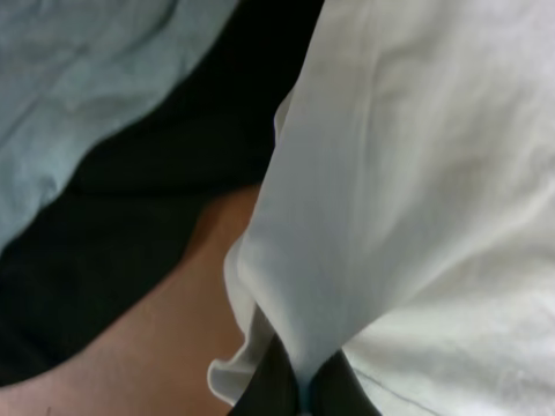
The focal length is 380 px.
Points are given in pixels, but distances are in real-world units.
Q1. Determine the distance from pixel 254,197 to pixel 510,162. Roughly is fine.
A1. 0.15m

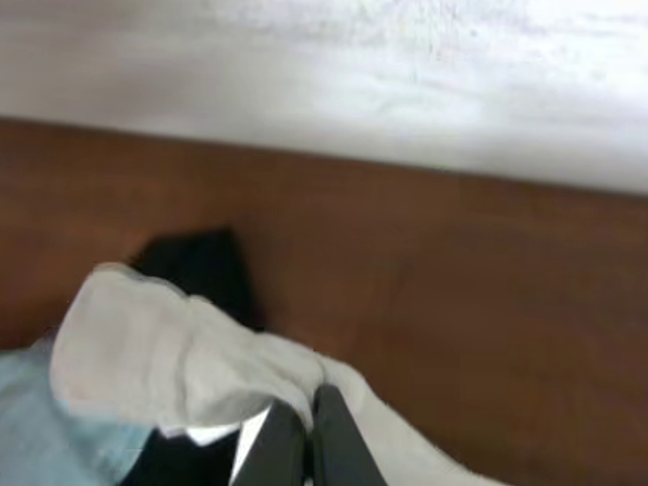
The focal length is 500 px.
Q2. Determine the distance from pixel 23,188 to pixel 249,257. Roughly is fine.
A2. 0.18m

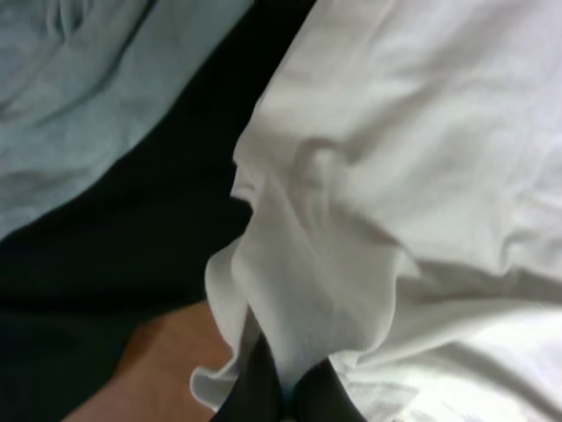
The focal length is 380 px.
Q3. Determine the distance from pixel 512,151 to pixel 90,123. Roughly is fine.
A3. 0.20m

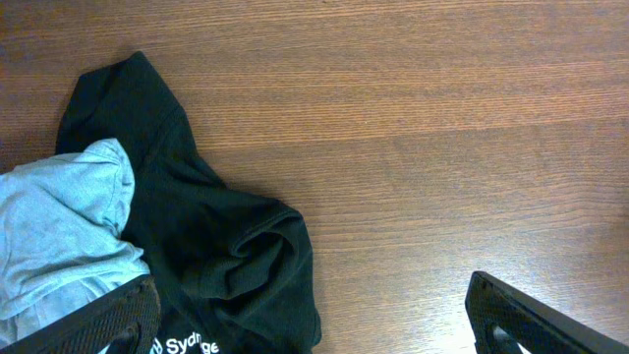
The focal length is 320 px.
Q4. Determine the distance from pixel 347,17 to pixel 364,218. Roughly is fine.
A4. 0.19m

